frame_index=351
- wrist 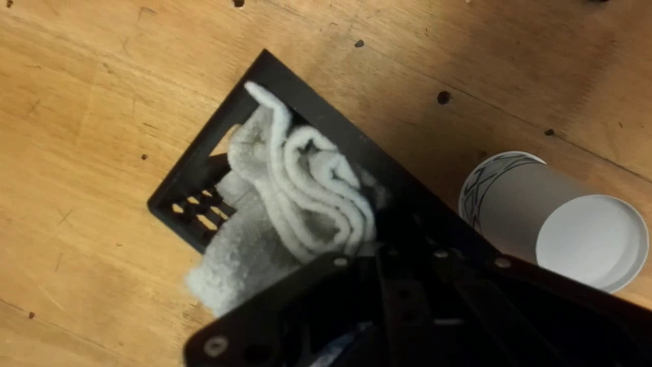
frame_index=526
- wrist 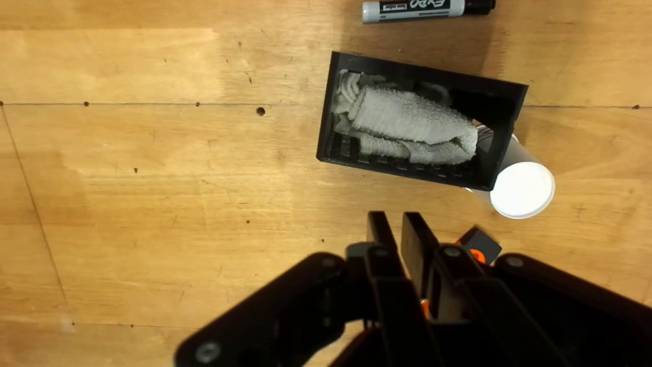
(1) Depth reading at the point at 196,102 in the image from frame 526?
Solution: around 40 cm
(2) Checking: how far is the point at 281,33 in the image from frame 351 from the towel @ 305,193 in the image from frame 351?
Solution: around 16 cm
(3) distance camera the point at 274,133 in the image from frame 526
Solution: around 41 cm
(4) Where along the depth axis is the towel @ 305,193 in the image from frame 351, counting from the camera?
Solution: around 14 cm
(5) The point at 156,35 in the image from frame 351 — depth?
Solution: around 27 cm
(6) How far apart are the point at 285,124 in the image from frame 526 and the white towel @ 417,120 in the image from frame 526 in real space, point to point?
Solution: around 16 cm
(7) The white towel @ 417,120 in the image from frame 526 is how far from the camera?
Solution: around 30 cm
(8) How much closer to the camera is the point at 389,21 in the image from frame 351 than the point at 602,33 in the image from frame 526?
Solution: 9 cm
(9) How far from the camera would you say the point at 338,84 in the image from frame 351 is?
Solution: around 26 cm
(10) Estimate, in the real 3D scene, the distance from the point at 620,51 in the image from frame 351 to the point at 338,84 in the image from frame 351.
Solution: around 19 cm
